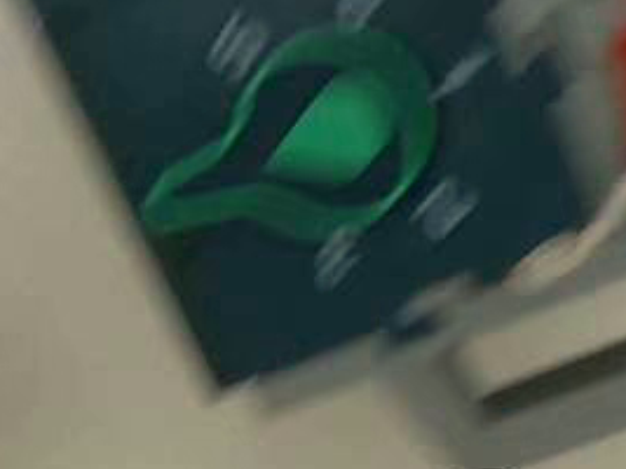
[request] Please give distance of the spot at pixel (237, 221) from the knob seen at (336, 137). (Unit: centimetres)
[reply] Going straight from the spot at pixel (237, 221) to the knob seen at (336, 137) covers 4.1 cm.
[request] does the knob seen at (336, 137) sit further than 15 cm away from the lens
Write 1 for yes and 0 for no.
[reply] 1
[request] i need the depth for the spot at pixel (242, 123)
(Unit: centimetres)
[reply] Along the camera's viewing axis, the spot at pixel (242, 123) is 22.6 cm out.
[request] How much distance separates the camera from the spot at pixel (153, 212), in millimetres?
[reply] The estimated depth of the spot at pixel (153, 212) from the camera is 252 mm.
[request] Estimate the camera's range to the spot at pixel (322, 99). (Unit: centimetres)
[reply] In camera coordinates, the spot at pixel (322, 99) has a depth of 22.3 cm.
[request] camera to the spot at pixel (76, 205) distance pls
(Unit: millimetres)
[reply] Measured from the camera, the spot at pixel (76, 205) is 352 mm away.
